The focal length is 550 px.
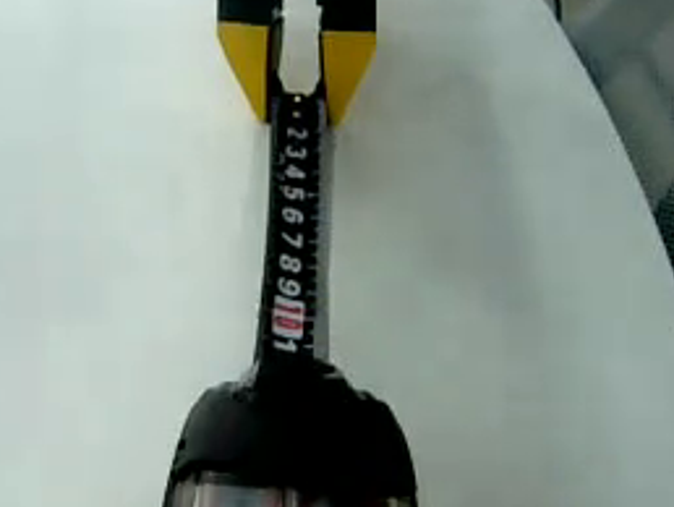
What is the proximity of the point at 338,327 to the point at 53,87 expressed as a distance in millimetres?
180

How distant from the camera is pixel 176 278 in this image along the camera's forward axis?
189 mm

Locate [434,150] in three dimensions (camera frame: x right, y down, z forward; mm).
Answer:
(44, -46, 242)

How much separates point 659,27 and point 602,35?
42 millimetres

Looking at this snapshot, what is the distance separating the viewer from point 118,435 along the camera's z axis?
0.16 metres

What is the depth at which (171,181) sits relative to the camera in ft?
0.70

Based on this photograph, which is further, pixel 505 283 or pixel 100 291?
pixel 505 283

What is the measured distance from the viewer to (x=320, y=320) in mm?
184

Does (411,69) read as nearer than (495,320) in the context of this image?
No

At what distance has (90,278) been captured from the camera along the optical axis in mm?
184

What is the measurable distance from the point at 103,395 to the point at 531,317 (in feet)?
0.51

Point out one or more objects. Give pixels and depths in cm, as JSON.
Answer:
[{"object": "tape measure", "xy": [286, 484], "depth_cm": 7.8}]

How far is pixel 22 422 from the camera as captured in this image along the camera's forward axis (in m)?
0.15

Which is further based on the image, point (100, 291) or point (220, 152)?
point (220, 152)

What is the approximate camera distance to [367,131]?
0.24m

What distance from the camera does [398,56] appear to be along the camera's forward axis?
0.914 ft

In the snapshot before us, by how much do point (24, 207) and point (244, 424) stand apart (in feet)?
0.53

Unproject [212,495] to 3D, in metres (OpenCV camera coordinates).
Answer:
(-0.018, 0.036, 0.076)
